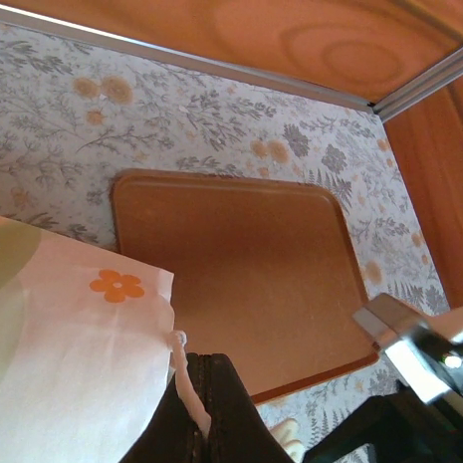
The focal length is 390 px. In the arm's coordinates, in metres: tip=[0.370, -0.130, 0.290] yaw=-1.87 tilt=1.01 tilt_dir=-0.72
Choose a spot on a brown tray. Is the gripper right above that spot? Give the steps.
Brown tray: pixel (246, 278)
Where the gripper would land: (15, 398)
Offset right in the picture ≈ 0.240 m
Offset up in the picture ≈ 0.141 m
Picture right, in the arm's axes = (cos(yaw), sin(yaw)) = (cos(-1.87), sin(-1.87)) = (-0.295, -0.956)
Picture up, in the arm's axes = (-sin(yaw), cos(yaw)) = (0.956, -0.295)
Move = offset right · picture right + offset up · picture up = 0.240 · (-0.295, -0.956) + 0.141 · (0.956, -0.295) = (0.064, -0.271) m
Goal = tip + move = (0.370, -0.130) + (0.064, -0.271) = (0.434, -0.401) m
Distance to move = √(0.064² + (-0.271)²) = 0.278 m
Lined up (within 0.02 m)? 0.278 ≥ 0.02, so no
